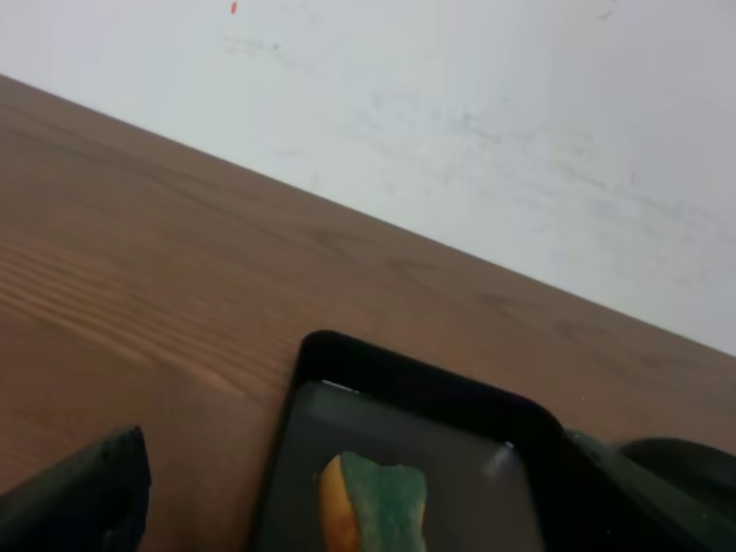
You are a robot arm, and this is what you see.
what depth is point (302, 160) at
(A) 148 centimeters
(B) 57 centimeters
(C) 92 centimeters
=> (B) 57 centimeters
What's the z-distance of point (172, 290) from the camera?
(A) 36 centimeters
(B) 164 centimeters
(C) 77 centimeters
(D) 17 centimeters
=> (A) 36 centimeters
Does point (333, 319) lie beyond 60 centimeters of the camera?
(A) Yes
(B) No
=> (B) No
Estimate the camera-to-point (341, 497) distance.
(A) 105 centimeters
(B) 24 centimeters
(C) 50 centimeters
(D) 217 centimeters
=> (B) 24 centimeters
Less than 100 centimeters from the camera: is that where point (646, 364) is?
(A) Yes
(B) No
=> (A) Yes
